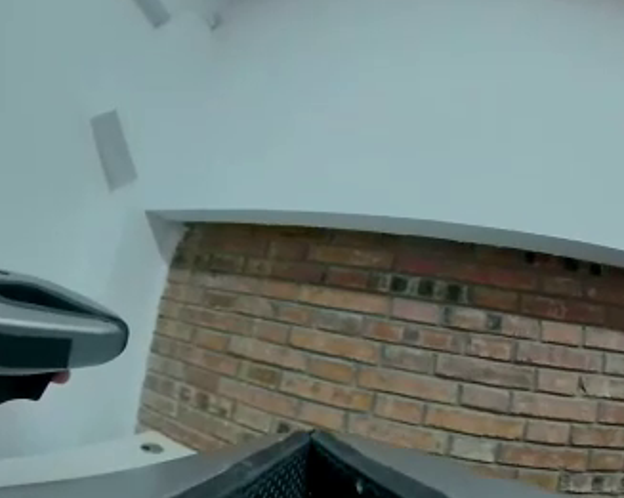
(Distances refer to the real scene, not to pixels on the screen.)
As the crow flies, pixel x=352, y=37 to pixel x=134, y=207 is 87.5 cm.
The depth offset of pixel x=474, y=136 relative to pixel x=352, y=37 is -24.1 cm.
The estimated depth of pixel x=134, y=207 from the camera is 81.3 cm.
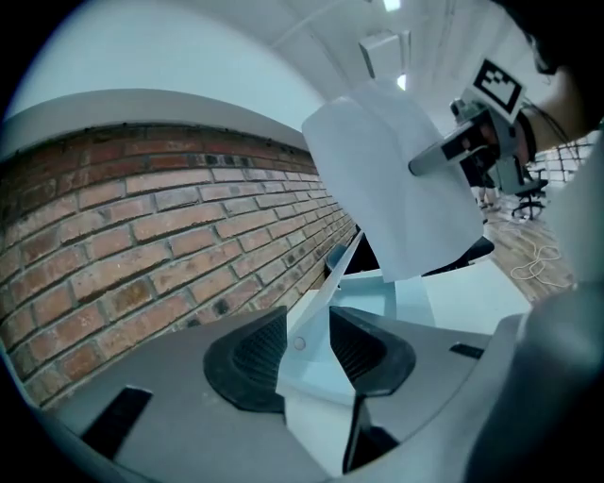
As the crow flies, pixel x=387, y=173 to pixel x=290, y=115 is 67.0 cm.
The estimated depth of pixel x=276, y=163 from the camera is 62.6 cm.
